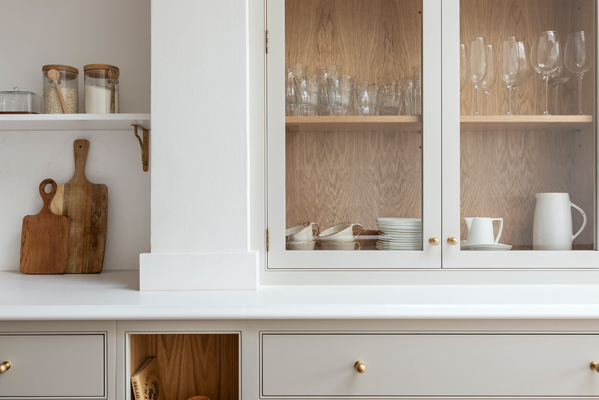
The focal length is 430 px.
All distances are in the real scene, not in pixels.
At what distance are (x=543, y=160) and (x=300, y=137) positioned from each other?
28.3 inches

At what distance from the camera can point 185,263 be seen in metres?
1.20

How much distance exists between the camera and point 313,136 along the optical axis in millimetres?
1256

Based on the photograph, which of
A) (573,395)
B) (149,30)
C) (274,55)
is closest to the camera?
(573,395)

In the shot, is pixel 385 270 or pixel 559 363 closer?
pixel 559 363

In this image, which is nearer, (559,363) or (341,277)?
(559,363)

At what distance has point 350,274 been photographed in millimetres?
1248

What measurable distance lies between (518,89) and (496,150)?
0.66 feet

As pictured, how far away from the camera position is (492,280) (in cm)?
124

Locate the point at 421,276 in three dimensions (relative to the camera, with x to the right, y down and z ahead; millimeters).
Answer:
(358, 223, 1244)

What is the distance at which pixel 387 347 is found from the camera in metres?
1.03

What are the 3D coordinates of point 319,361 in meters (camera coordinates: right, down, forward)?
(0.05, 0.39, 1.04)

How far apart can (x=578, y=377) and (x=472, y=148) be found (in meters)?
0.64

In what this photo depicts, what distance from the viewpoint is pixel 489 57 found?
126 cm

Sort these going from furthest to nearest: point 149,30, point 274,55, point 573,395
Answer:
point 149,30 > point 274,55 > point 573,395

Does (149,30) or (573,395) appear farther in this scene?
(149,30)

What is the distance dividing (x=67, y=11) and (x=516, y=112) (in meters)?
1.61

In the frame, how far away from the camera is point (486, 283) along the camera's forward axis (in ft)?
4.06

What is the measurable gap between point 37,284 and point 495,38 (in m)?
1.58

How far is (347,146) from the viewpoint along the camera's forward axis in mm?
1262

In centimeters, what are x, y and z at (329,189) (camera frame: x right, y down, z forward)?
(9, -3, 125)

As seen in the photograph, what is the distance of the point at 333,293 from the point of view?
3.76 feet

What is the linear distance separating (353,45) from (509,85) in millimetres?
481
